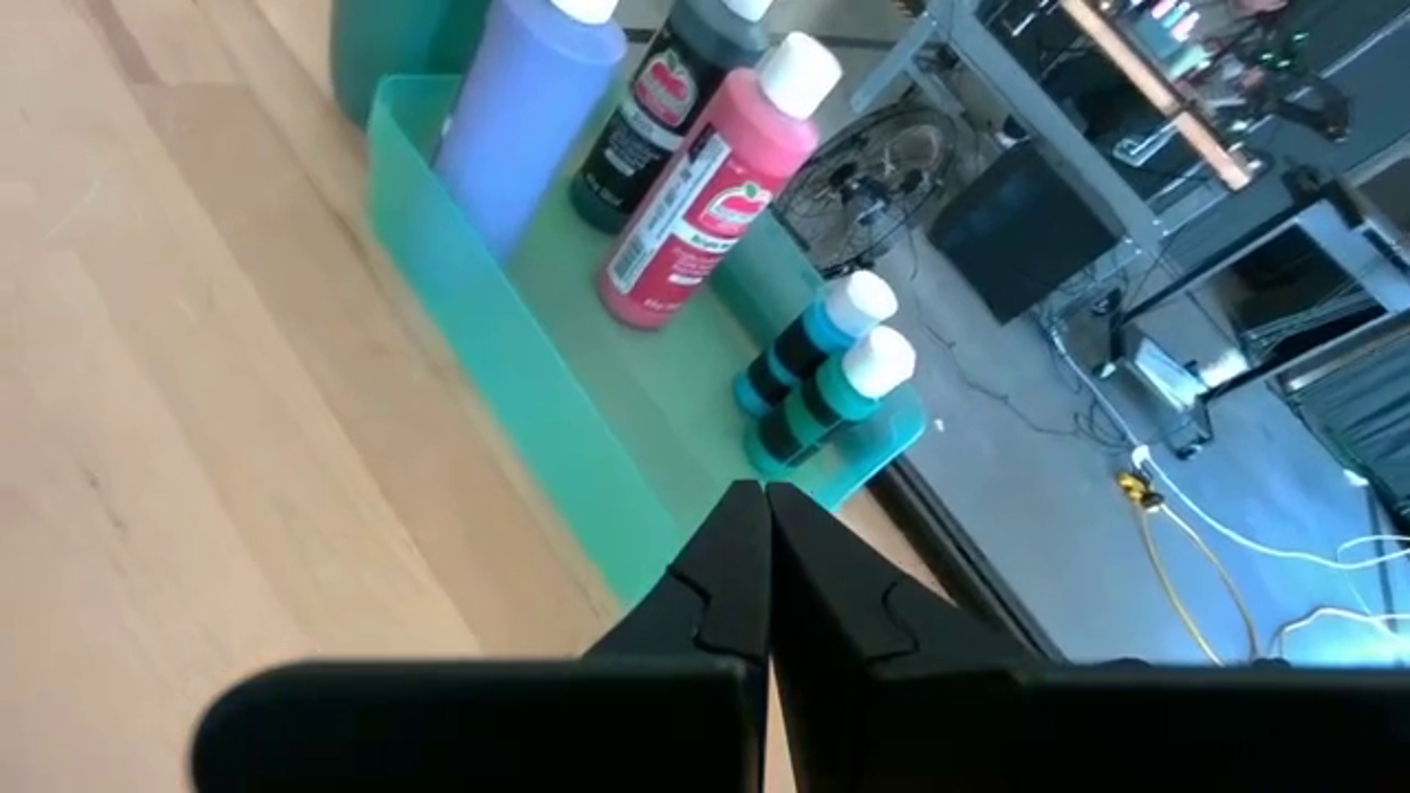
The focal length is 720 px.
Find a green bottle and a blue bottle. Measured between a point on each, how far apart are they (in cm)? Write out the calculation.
Green bottle: pixel (399, 36), depth ~ 31.3 cm
Blue bottle: pixel (551, 51), depth ~ 24.6 cm
Offset in the image plane ~ 9.0 cm
Depth offset = 31.3 - 24.6 = 6.7 cm
Distance = sqrt(offset in the image plane**2 + depth offset**2) = sqrt(9.0**2 + 6.7**2) = 11.2 cm
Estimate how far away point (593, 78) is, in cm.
25.9
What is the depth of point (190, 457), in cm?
24.3
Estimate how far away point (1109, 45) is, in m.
2.38
